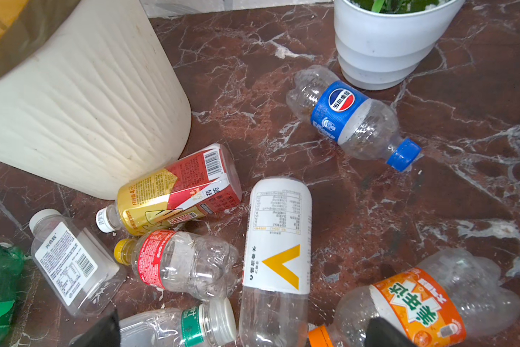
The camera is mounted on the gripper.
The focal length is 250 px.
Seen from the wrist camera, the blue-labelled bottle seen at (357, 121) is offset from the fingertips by 5.1 inches to the right.
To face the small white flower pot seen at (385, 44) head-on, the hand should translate 6.0 inches to the right and 3.7 inches up.
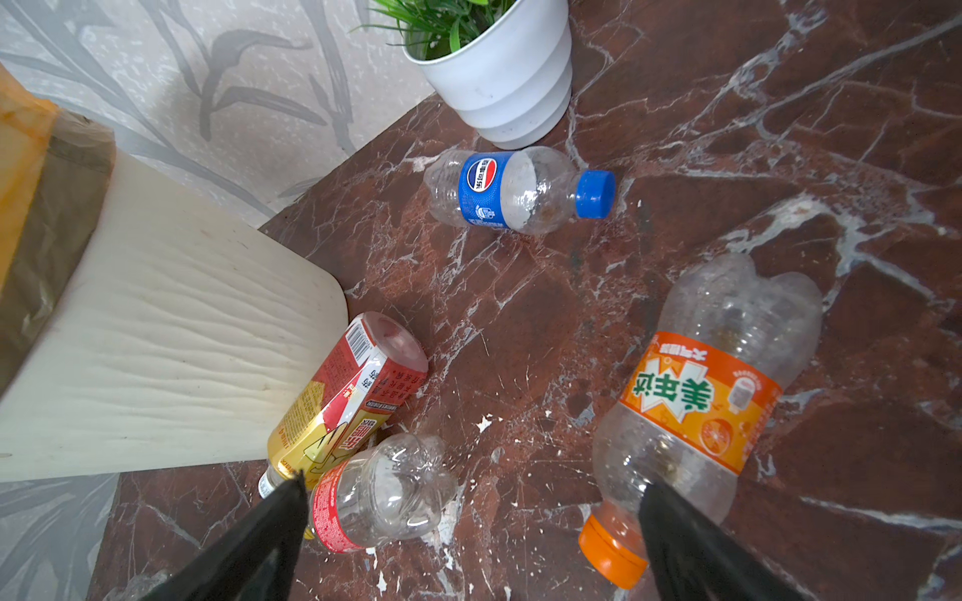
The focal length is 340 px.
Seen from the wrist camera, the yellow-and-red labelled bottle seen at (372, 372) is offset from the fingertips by 2.7 inches to the left.
